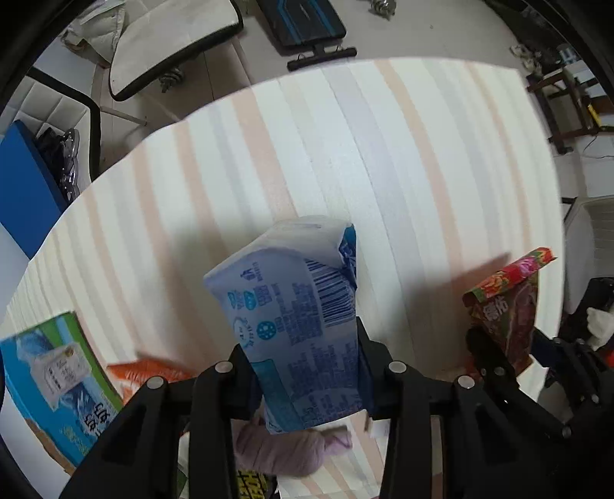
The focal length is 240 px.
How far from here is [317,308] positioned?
0.08m

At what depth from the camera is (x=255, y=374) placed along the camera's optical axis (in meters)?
0.08

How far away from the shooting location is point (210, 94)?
2.281 ft

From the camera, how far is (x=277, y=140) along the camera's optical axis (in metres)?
0.11

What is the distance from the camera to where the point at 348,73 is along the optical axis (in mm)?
102

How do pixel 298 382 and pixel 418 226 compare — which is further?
pixel 418 226

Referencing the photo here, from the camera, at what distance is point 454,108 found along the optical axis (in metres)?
0.10

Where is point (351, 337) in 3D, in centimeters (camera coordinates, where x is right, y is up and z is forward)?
(1.5, -2.8, 8.0)

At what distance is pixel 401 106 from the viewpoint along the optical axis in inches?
4.12

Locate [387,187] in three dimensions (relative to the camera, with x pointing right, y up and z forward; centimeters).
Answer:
(4.0, 3.8, 11.3)

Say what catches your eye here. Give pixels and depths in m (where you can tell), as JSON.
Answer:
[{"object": "blue tissue pack", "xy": [296, 307], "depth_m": 0.075}, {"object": "orange packet", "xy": [146, 374]}, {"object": "blue-green carton", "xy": [58, 380]}]

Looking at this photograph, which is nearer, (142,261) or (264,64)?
(142,261)

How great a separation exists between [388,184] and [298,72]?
0.08 metres

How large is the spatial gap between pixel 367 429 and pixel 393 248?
0.14 metres

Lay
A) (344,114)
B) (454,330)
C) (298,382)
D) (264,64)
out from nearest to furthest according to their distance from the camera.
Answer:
(298,382), (344,114), (454,330), (264,64)

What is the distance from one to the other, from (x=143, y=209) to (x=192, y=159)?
43 millimetres

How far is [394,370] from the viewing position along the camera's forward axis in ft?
0.24

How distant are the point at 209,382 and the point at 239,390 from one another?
1.1 centimetres
